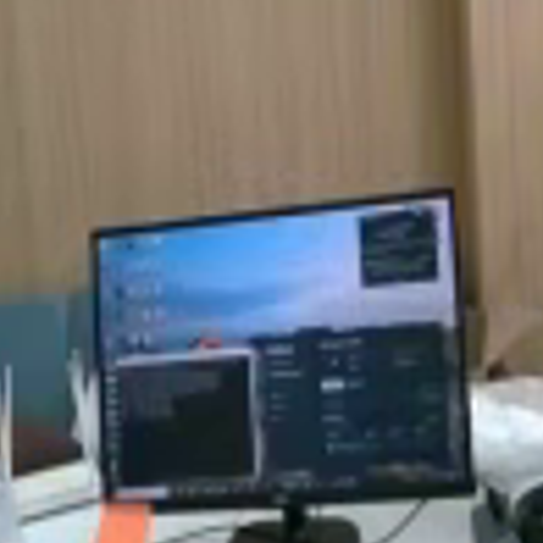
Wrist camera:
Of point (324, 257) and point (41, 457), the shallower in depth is point (324, 257).
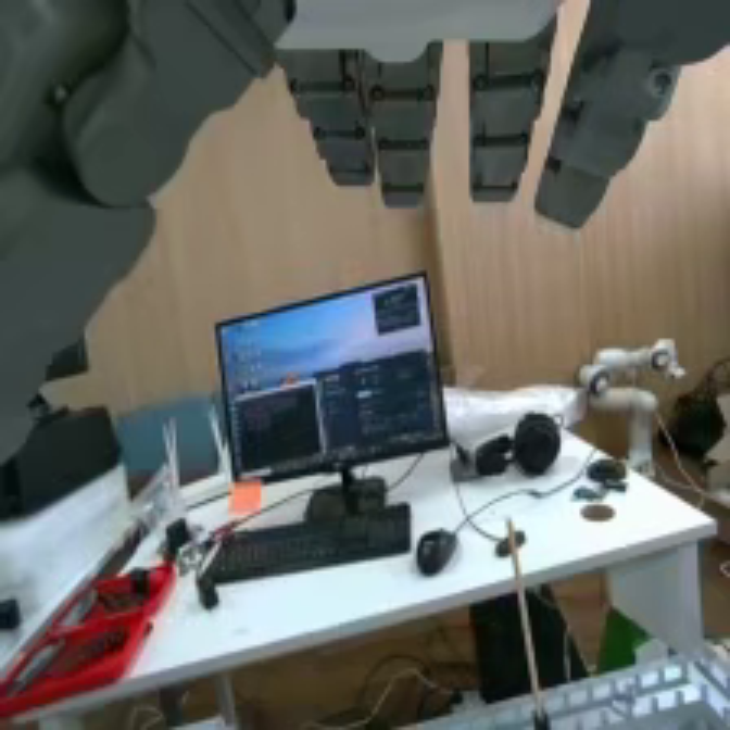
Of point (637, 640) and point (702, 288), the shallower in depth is point (637, 640).
